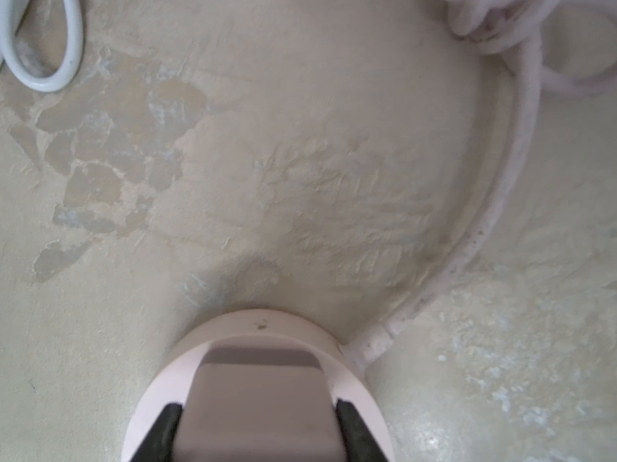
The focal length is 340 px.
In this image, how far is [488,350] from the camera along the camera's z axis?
0.153 meters

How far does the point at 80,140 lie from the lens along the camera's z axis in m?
0.146

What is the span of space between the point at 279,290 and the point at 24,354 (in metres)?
0.133

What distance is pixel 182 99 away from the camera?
145 mm

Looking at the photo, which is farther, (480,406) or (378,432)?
(480,406)

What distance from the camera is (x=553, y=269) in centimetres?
15.1

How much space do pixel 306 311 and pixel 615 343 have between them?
4.68 inches

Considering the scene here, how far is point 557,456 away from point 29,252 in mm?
247

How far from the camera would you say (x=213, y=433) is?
0.070 metres

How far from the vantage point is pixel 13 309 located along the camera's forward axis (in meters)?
0.151

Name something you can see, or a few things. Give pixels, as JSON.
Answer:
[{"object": "tangled pink cord", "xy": [515, 11]}]

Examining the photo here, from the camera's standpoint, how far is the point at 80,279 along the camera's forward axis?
15.0 centimetres

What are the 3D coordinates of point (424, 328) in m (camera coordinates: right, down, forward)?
(0.047, 0.038, 0.152)

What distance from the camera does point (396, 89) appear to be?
0.477 ft

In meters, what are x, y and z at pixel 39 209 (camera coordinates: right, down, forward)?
(-0.130, -0.010, 0.148)

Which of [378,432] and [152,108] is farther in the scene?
[152,108]

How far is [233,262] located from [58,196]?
8.9 cm
